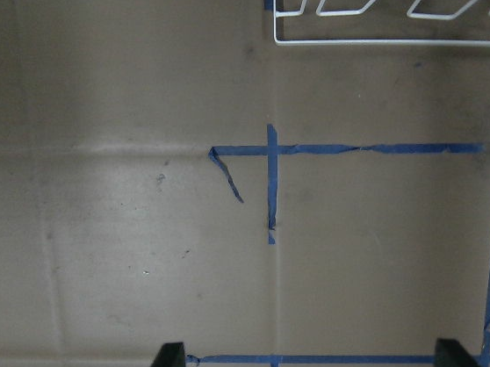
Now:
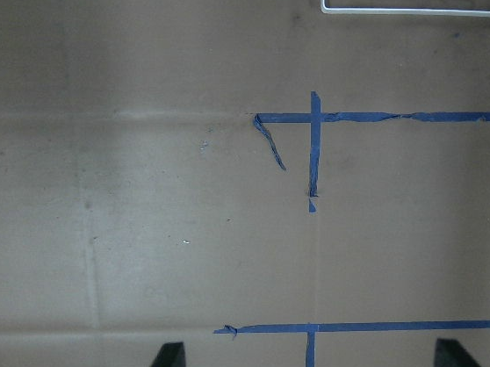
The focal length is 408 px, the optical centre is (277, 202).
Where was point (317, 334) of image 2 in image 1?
[280, 365]
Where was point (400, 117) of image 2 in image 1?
[360, 149]
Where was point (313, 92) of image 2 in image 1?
[269, 125]
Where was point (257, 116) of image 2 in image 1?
[213, 149]
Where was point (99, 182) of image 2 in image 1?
[60, 214]
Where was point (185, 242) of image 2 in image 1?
[145, 273]
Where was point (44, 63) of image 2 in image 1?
[3, 99]
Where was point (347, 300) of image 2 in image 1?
[310, 333]
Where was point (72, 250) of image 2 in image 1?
[36, 280]
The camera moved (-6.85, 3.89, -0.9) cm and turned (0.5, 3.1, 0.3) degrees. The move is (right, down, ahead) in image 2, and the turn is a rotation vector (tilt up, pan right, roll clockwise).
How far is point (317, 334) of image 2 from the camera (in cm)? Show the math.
Same point in image 1: (280, 365)
Lens distortion: small
Corrected for the turn = (280, 365) rotated by (-0.5, -3.1, -0.3) degrees = (259, 369)
Shift in x = 259 - 317 = -58 px
Pixels from centre = 259 - 277 = -18 px
Depth = (focal length * move right - pixels from centre * move ahead) / shift = (408 * (-6.85) - (-18) * (-0.9)) / (-58) = (-2794.8 - 16.2) / (-58) = -2811 / (-58) = 48.5 cm
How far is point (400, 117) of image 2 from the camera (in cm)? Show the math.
Same point in image 1: (360, 149)
Lens distortion: small
Corrected for the turn = (360, 149) rotated by (-0.5, -3.1, -0.3) degrees = (337, 153)
Shift in x = 337 - 400 = -63 px
Pixels from centre = 337 - 277 = 60 px
Depth = (focal length * move right - pixels from centre * move ahead) / shift = (408 * (-6.85) - 60 * (-0.9)) / (-63) = (-2794.8 - (-54)) / (-63) = -2740.8 / (-63) = 43.5 cm
